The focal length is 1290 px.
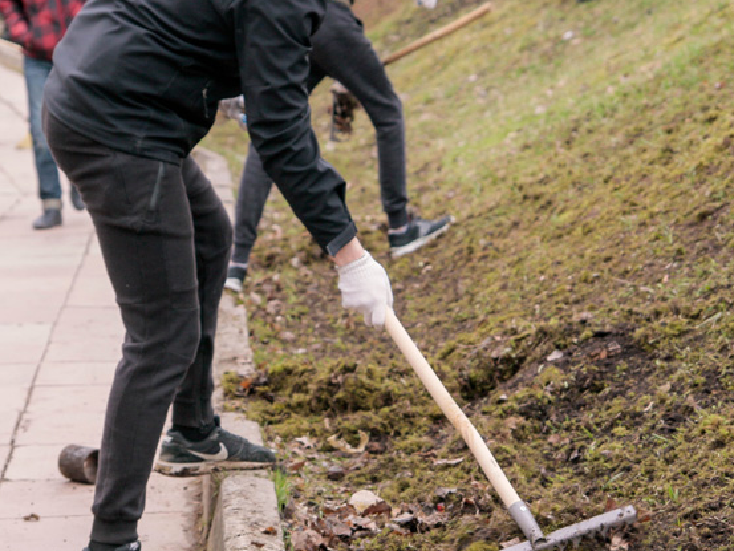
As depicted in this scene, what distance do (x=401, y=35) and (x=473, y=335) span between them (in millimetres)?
9026

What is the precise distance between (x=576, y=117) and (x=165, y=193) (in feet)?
14.1

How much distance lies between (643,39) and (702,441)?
5.18 metres

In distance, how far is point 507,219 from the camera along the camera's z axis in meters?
6.02

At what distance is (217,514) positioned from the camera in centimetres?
364

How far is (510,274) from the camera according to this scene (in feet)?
17.5

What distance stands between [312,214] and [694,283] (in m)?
1.79

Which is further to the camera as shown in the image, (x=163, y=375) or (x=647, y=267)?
(x=647, y=267)

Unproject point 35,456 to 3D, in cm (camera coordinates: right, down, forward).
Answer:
(-113, 61, 440)

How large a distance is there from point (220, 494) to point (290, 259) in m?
3.09

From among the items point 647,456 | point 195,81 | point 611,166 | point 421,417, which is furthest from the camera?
point 611,166

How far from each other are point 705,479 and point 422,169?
473 centimetres

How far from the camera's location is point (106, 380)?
5141mm

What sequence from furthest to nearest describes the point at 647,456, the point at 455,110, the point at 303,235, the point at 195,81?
the point at 455,110 → the point at 303,235 → the point at 647,456 → the point at 195,81

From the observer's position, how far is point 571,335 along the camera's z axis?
4.48 meters

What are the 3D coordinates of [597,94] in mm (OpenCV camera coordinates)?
(1317, -1031, 7373)

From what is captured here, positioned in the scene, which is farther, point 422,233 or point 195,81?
point 422,233

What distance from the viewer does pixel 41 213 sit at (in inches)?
333

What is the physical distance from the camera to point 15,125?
13191 millimetres

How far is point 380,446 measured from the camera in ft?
13.8

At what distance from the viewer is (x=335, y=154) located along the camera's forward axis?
30.7 feet

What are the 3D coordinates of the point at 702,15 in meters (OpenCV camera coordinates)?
(2.04, -1.59, 7.87)

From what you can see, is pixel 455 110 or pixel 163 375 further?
pixel 455 110
